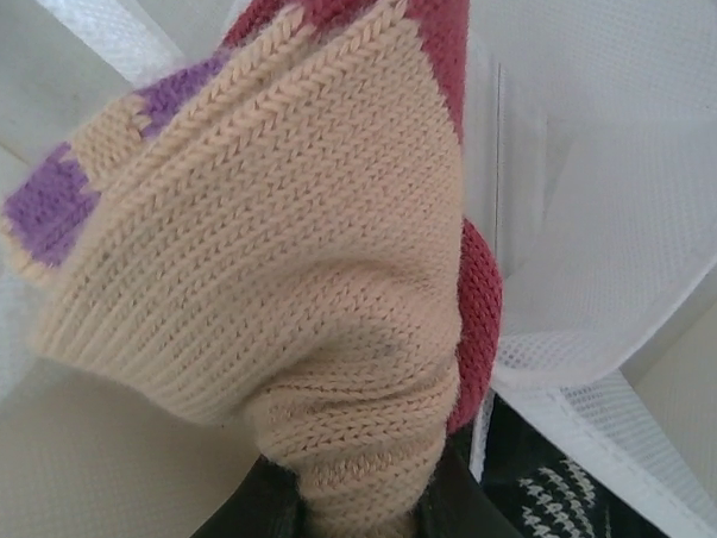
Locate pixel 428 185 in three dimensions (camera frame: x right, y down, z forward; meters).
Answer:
(0.010, -0.012, 0.065)

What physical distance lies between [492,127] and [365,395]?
0.103 meters

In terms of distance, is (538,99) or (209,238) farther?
(538,99)

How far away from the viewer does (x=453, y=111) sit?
65 millimetres

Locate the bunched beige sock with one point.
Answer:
(272, 258)

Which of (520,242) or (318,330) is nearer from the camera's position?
(318,330)

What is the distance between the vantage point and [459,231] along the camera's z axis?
0.234 feet

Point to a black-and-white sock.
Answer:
[559, 508]

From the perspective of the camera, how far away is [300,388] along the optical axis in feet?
0.205

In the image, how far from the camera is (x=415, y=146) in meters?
0.063

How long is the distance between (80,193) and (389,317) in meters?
0.043

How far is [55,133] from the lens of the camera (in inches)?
4.86

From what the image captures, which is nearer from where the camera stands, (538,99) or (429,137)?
(429,137)

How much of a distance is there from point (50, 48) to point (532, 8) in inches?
5.02

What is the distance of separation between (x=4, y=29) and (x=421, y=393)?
13.4 cm

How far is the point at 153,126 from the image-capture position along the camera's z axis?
6.0 cm

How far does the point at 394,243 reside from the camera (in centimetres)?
6.3

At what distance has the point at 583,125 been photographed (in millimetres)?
140

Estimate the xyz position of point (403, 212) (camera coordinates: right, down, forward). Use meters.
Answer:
(0.006, -0.008, 0.063)
